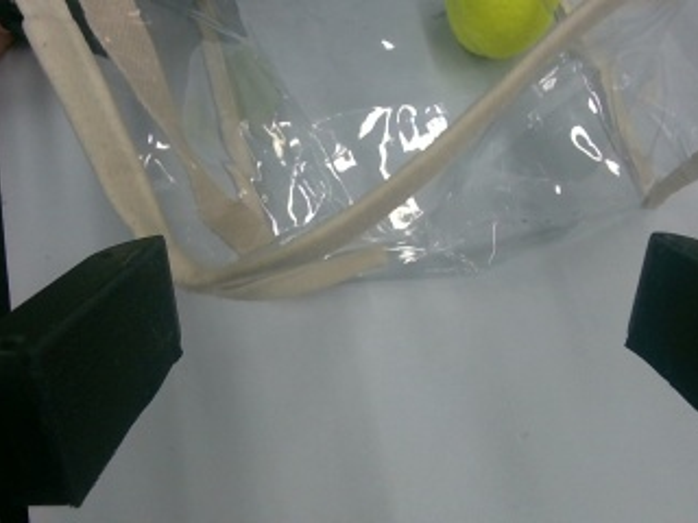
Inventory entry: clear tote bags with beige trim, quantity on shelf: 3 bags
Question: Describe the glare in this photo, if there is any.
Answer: Bright white glare shows up on the shiny clear plastic, while the pale surface below it looks evenly lit and free of strong highlights.

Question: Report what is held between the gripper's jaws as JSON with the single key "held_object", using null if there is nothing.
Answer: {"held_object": null}

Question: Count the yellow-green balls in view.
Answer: There is one yellow-green ball in view.

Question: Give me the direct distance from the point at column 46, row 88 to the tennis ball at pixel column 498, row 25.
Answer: Close to 0.278 meters.

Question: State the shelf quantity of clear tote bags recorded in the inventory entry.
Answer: The inventory entry records 3 bags on the shelf.

